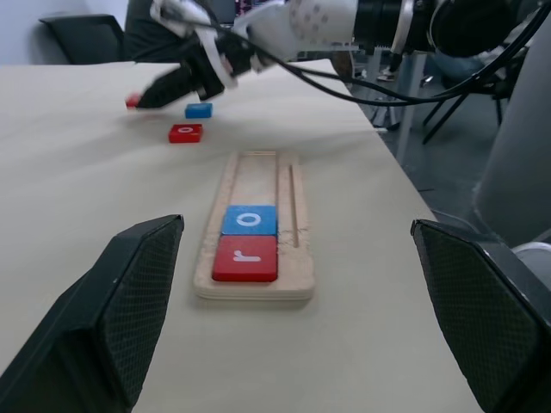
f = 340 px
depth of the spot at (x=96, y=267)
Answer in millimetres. 67 millimetres
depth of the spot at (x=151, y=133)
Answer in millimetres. 347 millimetres
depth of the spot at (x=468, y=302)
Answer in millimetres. 74 millimetres
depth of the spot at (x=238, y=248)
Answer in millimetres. 171 millimetres
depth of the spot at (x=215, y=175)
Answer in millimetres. 269 millimetres
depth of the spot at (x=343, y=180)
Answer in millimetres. 266 millimetres
